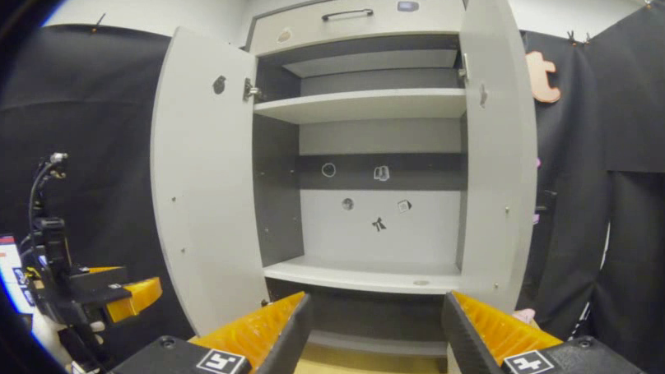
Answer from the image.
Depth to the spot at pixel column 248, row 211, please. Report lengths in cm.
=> ~63.1 centimetres
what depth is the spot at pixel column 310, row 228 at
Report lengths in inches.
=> ~36.2 inches
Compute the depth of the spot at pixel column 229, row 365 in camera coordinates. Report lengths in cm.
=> ~6.6 centimetres
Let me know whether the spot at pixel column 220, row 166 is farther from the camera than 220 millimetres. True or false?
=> True
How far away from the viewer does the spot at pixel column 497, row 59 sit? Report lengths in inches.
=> ~8.7 inches
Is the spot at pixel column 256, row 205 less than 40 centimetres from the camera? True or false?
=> False
